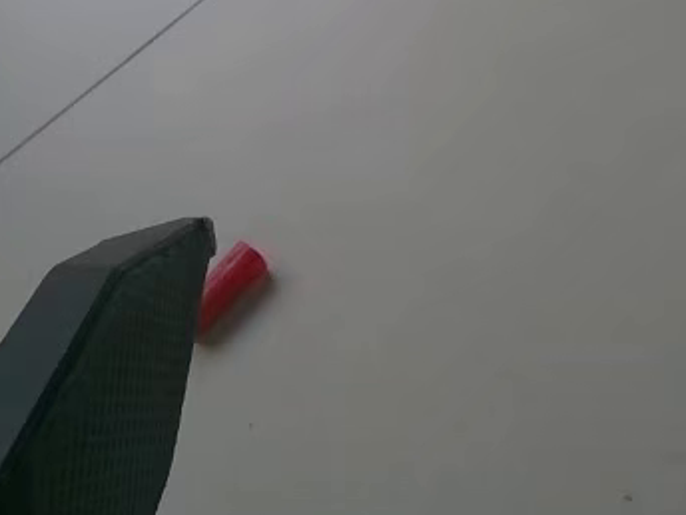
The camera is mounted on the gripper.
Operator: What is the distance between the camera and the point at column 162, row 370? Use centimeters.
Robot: That's 8.6 centimeters.
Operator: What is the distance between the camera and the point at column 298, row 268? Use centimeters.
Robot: That's 24.0 centimeters.
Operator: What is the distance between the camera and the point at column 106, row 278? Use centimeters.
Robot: That's 7.6 centimeters.
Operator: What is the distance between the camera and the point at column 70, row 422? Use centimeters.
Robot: That's 6.7 centimeters.
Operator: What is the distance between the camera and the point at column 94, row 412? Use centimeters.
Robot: That's 7.0 centimeters.
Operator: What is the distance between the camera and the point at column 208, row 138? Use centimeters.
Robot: That's 27.6 centimeters.
